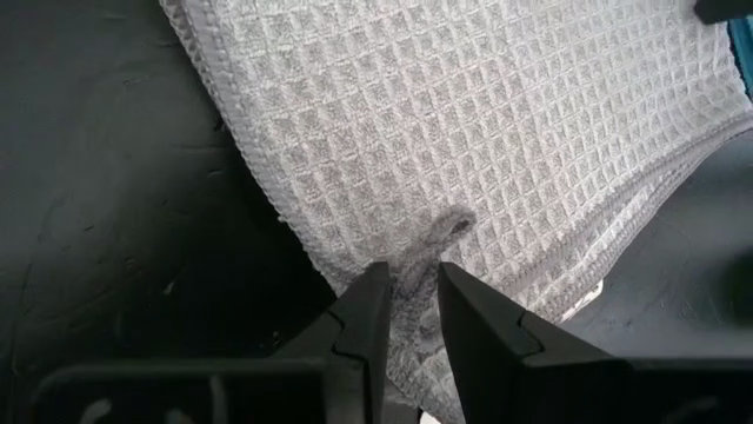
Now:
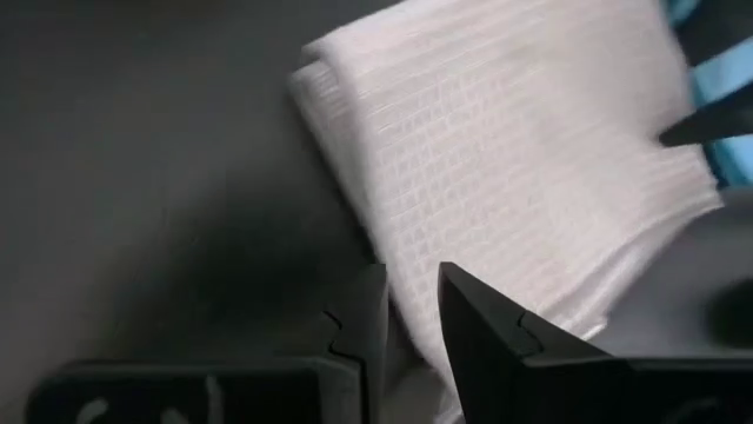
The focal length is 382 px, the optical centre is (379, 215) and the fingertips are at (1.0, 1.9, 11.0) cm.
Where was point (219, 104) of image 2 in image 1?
out of view
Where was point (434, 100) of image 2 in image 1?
out of view
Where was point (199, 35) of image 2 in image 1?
out of view
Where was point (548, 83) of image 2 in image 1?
out of view
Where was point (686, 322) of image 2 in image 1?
[698, 287]
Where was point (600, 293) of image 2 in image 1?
[600, 239]
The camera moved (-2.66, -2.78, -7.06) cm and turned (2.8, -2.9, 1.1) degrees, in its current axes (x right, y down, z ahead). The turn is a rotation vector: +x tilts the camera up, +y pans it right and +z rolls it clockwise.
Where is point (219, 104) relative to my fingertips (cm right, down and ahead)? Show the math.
In image 1: out of view, so can't triangulate
Depth ≈ 14.0 cm
Right of the camera = (x - centre x) · depth / focal length = (219 - 379) · 14.0 / 382 = -5.9 cm
Down from the camera = (y - centre y) · depth / focal length = (104 - 215) · 14.0 / 382 = -4.1 cm
Offset = (right, down, depth) - fingertips = (-5.9, -4.1, 14.0) - (1.0, 1.9, 11.0) = (-6.9, -6.0, 3.0) cm
Between the fingers? no
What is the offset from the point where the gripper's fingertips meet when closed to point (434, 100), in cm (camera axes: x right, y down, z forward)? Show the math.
In image 1: out of view, so can't triangulate
Depth ≈ 16.6 cm
Right of the camera = (x - centre x) · depth / focal length = (434 - 379) · 16.6 / 382 = 2.4 cm
Down from the camera = (y - centre y) · depth / focal length = (100 - 215) · 16.6 / 382 = -5.0 cm
Offset = (right, down, depth) - fingertips = (2.4, -5.0, 16.6) - (1.0, 1.9, 11.0) = (1.4, -6.9, 5.6) cm
Between the fingers? no
